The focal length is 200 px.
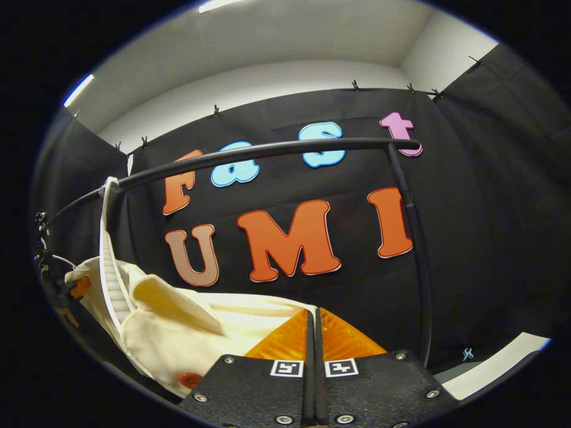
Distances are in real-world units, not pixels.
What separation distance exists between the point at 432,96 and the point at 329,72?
2.863 feet

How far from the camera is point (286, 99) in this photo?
1006mm

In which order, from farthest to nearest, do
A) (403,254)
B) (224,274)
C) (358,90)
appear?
(358,90), (224,274), (403,254)

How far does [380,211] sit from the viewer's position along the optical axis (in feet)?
2.511

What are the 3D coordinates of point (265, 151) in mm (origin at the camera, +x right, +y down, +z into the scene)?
(-27, -90, 236)

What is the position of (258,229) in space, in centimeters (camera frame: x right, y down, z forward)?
(-12.0, 7.3, 82.8)

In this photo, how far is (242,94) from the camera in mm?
1116

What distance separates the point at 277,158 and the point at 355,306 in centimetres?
85.4

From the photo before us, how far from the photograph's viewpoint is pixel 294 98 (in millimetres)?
998

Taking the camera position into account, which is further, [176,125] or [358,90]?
[176,125]

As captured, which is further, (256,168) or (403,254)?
(256,168)

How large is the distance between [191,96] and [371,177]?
1.705 metres

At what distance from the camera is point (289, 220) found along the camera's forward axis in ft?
2.675

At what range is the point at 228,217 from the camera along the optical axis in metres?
0.863

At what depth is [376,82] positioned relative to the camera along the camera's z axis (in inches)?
39.05

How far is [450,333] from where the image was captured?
55.9 centimetres

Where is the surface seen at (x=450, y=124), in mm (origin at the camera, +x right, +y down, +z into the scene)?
(1074, -713, 788)

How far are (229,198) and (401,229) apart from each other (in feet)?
2.640

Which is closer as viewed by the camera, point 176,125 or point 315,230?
point 315,230

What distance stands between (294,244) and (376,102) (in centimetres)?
106.8

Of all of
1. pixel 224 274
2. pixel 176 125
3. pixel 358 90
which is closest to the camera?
pixel 224 274

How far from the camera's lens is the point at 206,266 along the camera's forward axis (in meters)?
0.845

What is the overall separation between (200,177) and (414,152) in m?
1.119
